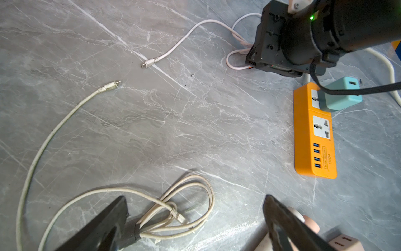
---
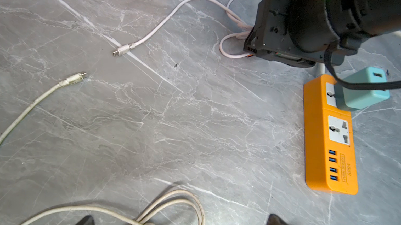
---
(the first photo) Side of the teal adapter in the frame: right.
